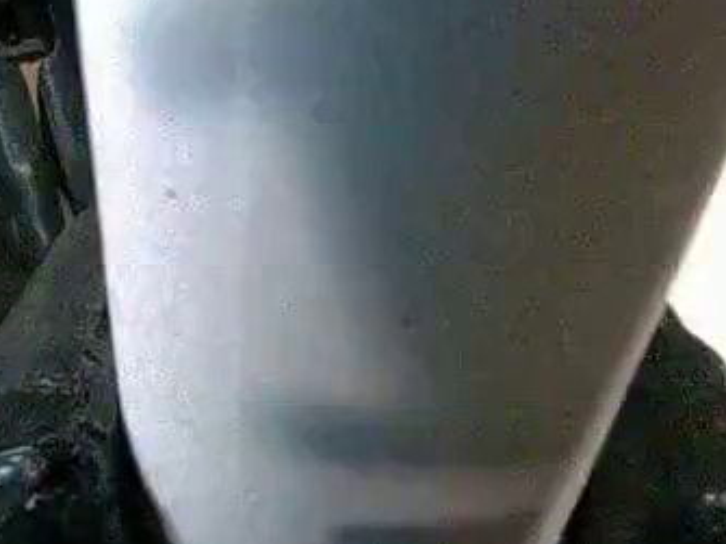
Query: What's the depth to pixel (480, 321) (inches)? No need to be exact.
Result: 2 inches
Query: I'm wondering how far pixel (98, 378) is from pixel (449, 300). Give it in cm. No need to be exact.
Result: 3 centimetres
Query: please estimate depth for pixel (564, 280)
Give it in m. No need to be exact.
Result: 0.05 metres
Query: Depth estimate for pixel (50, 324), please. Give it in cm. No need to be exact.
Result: 7 centimetres
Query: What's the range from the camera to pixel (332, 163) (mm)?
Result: 48 millimetres
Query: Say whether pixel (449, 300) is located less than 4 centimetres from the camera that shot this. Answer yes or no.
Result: no
